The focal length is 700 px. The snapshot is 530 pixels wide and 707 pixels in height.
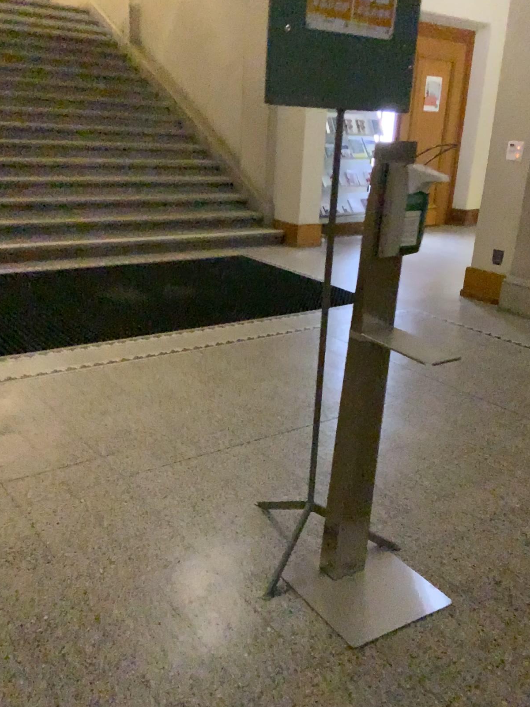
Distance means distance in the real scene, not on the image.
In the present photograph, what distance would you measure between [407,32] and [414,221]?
0.61 m

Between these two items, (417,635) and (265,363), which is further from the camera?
(265,363)

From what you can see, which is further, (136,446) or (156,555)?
(136,446)

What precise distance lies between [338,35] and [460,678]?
175cm

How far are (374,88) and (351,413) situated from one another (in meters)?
0.93

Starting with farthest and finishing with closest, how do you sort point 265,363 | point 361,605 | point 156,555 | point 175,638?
point 265,363 > point 156,555 > point 361,605 > point 175,638

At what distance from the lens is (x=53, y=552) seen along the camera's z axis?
2.29 meters

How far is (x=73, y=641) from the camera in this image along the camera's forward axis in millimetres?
1922

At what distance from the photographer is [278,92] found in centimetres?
186

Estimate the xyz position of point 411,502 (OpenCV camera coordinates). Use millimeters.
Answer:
(563, 576, 2688)

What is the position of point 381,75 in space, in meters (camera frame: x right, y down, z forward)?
(0.33, -0.78, 1.97)

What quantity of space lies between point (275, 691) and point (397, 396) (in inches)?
83.8

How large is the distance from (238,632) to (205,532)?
0.51 m

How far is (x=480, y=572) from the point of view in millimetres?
2284

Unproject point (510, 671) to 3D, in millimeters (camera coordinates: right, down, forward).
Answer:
(663, 860, 1876)

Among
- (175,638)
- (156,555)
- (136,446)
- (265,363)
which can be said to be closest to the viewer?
(175,638)

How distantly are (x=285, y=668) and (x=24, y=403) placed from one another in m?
2.07

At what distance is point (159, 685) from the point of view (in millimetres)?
1789

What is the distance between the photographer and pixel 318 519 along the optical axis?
2565mm

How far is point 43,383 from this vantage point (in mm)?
3667

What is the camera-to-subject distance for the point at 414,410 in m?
3.54

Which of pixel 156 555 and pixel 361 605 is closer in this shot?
pixel 361 605

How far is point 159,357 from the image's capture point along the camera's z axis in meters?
4.13
